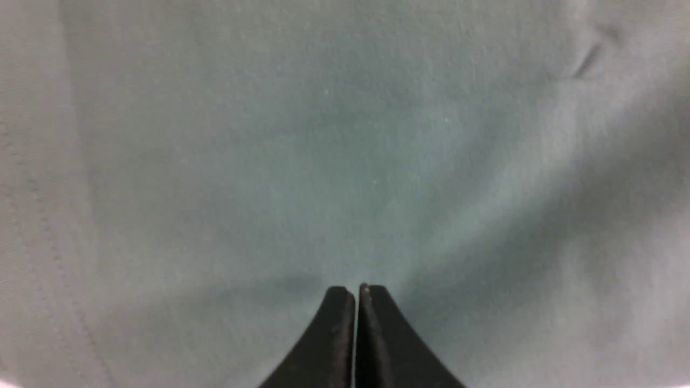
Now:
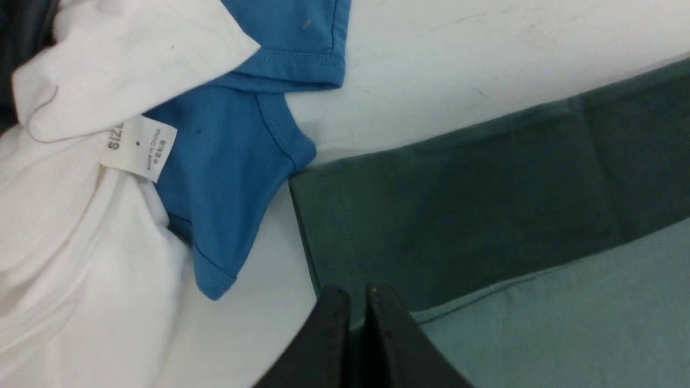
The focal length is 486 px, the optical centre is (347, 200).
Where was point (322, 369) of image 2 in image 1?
on the gripper
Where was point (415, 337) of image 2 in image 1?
on the gripper
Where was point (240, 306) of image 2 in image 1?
out of view
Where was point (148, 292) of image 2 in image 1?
out of view
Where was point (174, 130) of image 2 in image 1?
out of view
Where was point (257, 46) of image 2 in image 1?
out of view
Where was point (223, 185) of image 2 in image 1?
out of view
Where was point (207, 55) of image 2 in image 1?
out of view
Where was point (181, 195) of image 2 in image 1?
out of view
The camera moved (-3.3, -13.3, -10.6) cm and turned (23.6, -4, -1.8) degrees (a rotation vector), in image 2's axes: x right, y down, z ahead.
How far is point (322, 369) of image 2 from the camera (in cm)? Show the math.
In image 1: it moves with the camera, so can't triangulate
Estimated depth ~ 7.9 cm
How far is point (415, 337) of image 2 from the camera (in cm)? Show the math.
In image 1: it moves with the camera, so can't triangulate
Estimated depth ~ 9.1 cm
